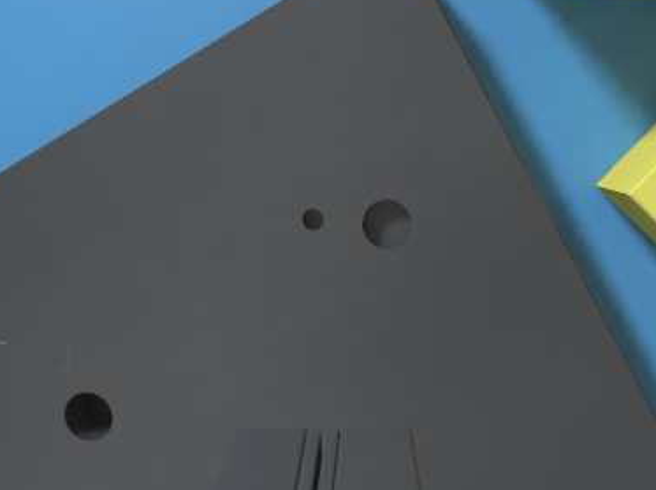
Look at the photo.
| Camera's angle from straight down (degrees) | 13 |
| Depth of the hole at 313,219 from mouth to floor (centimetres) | 0.4 |
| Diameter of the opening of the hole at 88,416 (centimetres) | 1.2 |
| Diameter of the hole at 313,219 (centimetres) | 0.5 |
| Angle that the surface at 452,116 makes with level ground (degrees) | 0 |
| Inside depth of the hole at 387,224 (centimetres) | 0.4 |
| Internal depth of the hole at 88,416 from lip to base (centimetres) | 1.2 |
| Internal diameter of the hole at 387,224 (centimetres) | 1.1 |
